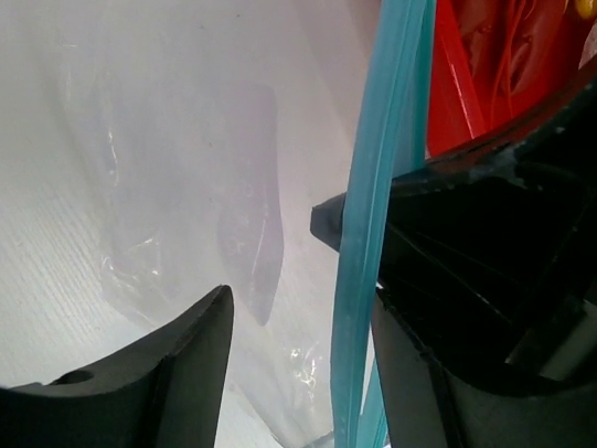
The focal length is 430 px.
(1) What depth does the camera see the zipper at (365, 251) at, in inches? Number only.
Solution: 4.7
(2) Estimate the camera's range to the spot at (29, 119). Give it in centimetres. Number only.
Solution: 25.2
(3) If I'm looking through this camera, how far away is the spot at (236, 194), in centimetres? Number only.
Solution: 29.5
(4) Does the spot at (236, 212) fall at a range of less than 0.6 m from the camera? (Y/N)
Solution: Y
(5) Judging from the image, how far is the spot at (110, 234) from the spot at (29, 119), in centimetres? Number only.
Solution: 7.9
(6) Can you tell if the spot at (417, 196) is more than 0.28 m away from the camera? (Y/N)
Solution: N
